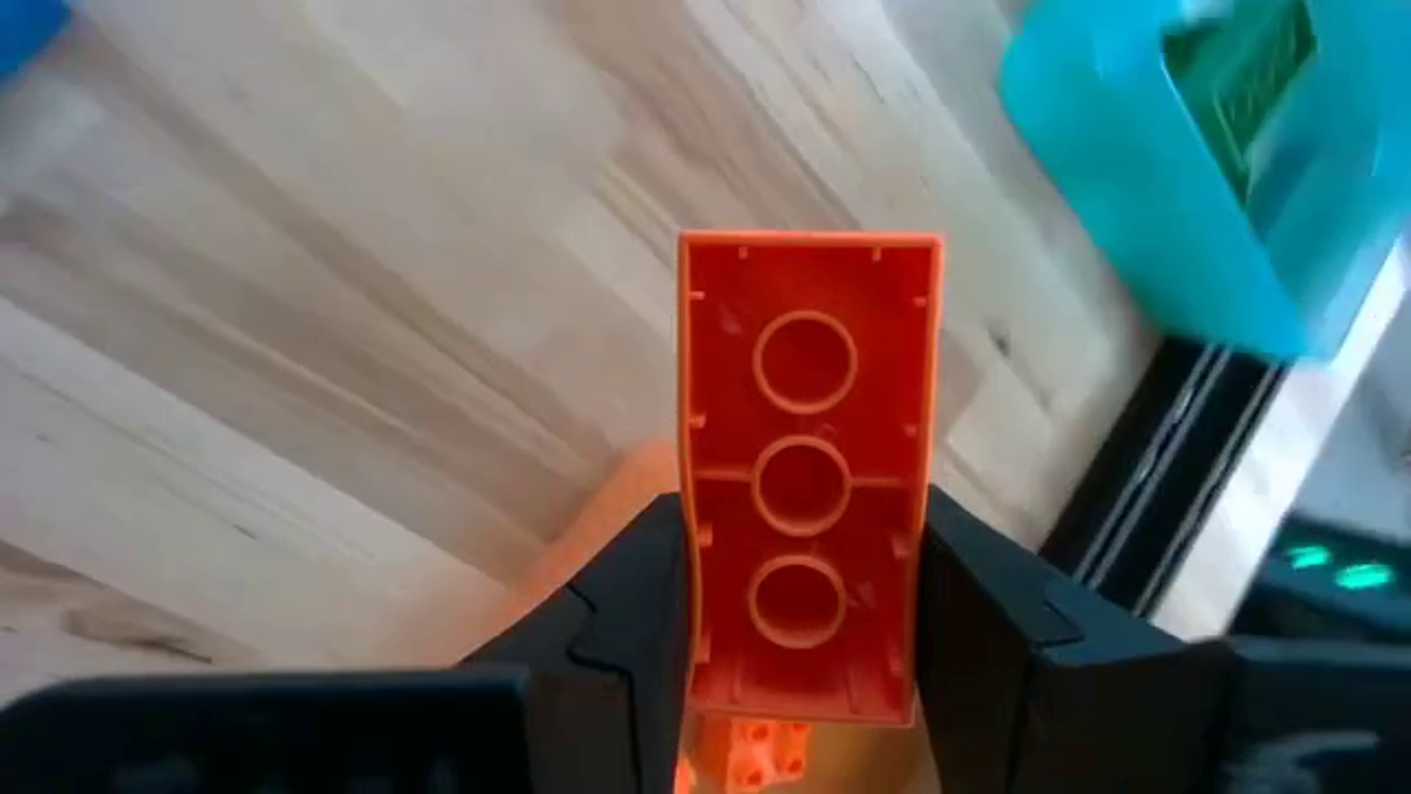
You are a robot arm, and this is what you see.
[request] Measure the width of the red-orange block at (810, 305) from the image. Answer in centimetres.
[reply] 3.0 cm, roughly.
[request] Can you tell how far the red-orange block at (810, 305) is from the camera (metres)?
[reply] That's 0.084 m.
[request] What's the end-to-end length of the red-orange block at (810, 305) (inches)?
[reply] Around 2.4 in, longest side.
